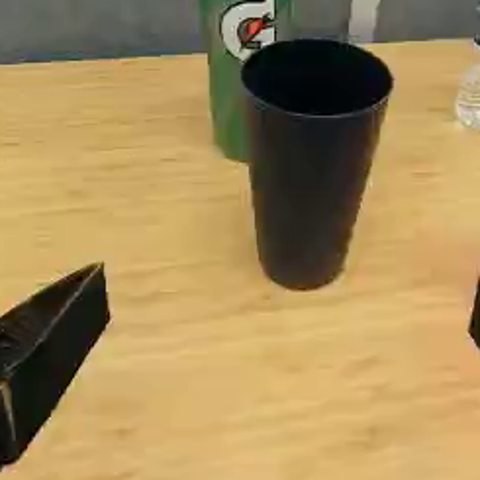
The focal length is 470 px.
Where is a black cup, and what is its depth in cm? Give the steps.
Location: (316, 91)
Opposite edges: (316, 40), (316, 287)
Apparent size = 287 − 40 = 247 px
Real size ≈ 17.8 cm
Depth = focal length × real size / apparent size = 470 × 17.8 / 247 = 33.9 cm
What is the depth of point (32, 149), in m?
0.48
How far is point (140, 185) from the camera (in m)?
0.44
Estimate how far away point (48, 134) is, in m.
0.50
